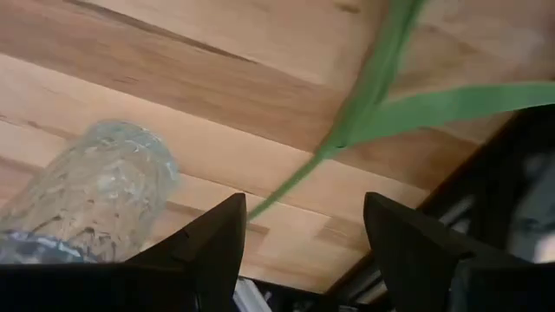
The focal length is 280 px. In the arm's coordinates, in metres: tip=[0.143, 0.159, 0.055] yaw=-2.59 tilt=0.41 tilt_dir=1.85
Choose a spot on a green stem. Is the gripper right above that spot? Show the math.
Green stem: pixel (364, 103)
Where the gripper would land: (316, 106)
Gap right in the picture: about 0.026 m
Gap up in the picture: about 0.005 m
Picture right, in the arm's axes = (cos(yaw), sin(yaw)) = (cos(-2.59), sin(-2.59)) = (-0.852, -0.524)
Picture up, in the arm's axes = (-sin(yaw), cos(yaw)) = (0.524, -0.852)
Move = gap right * picture right + gap up * picture up = 0.026 * (-0.852, -0.524) + 0.005 * (0.524, -0.852) = (-0.020, -0.018) m
New position = tip + move = (0.143, 0.159) + (-0.020, -0.018) = (0.123, 0.141) m
Length of the move = sqrt((-0.020)^2 + (-0.018)^2) = 0.027 m
Lined up (within 0.02 m)? 0.027 >= 0.02, so no
